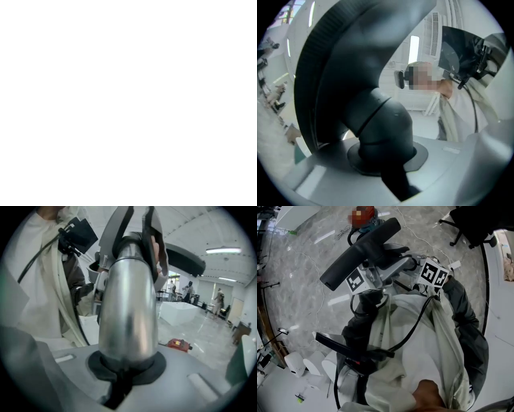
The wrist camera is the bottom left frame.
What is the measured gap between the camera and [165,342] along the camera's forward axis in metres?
1.105

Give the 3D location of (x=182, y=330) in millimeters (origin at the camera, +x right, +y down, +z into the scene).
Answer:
(1552, 639, 1371)

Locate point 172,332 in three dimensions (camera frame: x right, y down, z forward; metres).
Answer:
(1.171, 0.632, 1.362)

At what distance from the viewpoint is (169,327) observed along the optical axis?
158.8 centimetres

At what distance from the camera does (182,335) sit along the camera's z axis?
120.5 cm

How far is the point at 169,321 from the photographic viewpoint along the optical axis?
1.739 m

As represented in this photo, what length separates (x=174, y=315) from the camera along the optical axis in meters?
1.532

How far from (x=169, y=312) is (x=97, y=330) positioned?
2181 millimetres

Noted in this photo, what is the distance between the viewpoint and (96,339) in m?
1.128

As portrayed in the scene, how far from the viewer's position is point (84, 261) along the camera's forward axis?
85.98 inches

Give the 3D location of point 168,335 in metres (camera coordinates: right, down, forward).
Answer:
(0.984, 0.655, 1.281)

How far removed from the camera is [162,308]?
2051mm

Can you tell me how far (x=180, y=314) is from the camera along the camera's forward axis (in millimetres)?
1481
